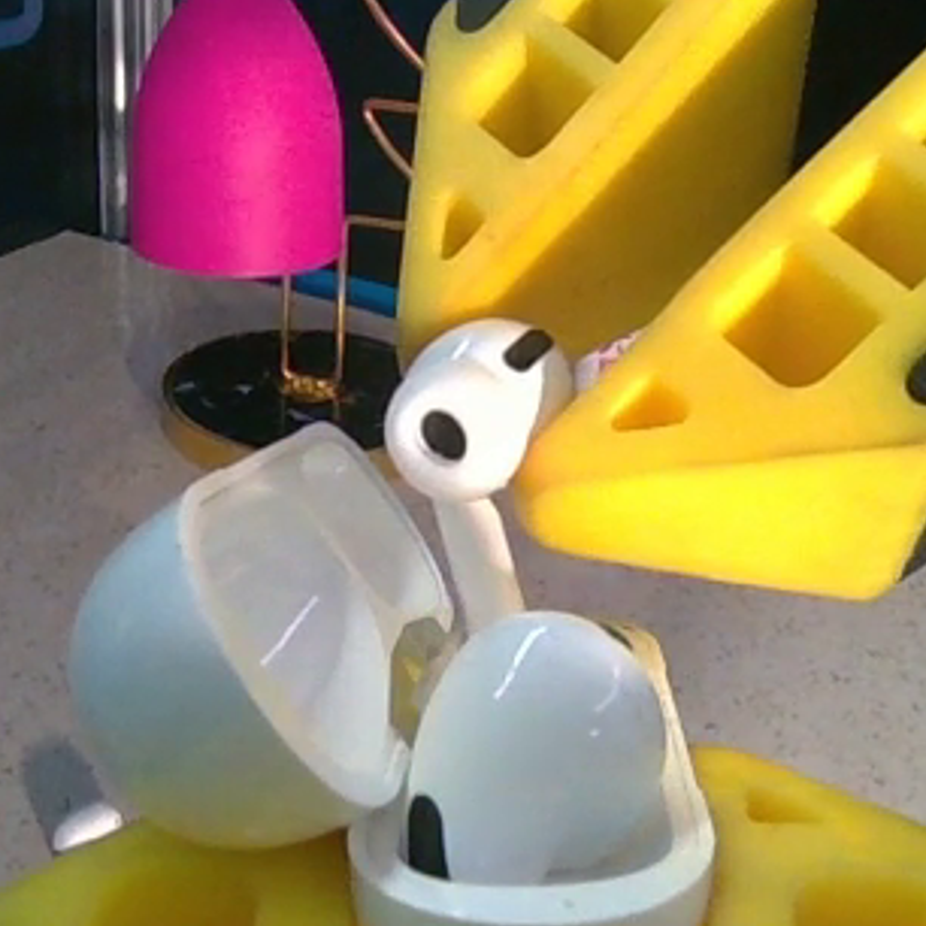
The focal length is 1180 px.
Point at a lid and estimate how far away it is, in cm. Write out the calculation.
Location: (228, 633)
Edges: (179, 497), (342, 824)
Apparent size = sqrt((342 - 179)**2 + (824 - 497)**2) = 365 px
Actual size ~ 2.0 cm
Depth = focal length * actual size / apparent size = 1180 * 2.0 / 365 = 6.5 cm
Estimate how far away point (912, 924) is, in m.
0.07
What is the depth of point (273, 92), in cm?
42.4
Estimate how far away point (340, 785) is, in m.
0.06
